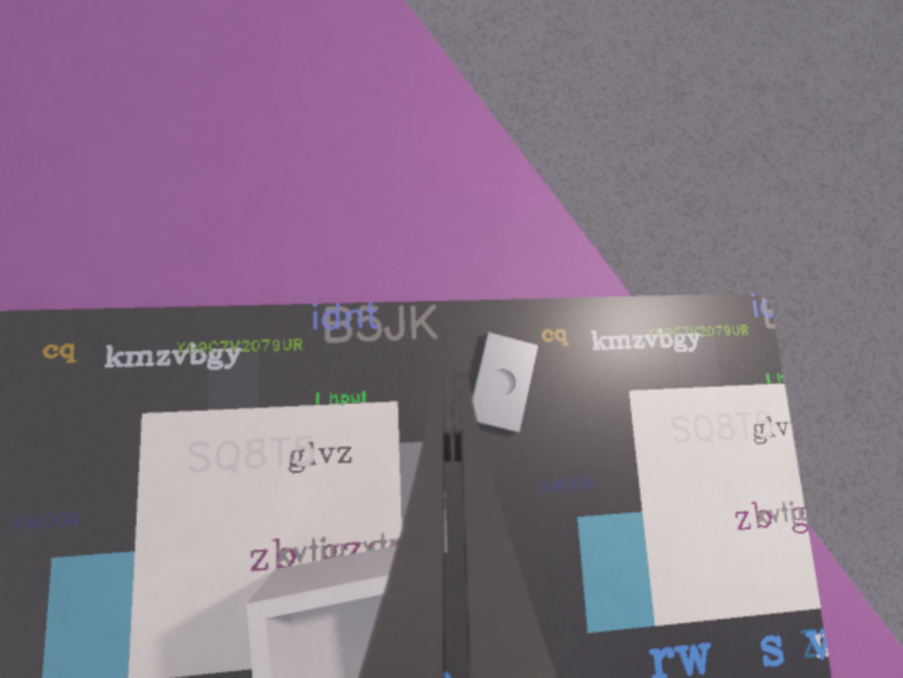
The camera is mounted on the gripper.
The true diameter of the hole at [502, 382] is 1.8 cm.
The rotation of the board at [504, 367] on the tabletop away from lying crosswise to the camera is 76°.
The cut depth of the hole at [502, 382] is 0.5 cm.
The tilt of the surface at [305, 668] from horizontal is 0°.
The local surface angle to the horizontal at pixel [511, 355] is 0°.
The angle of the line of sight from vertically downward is 12°.
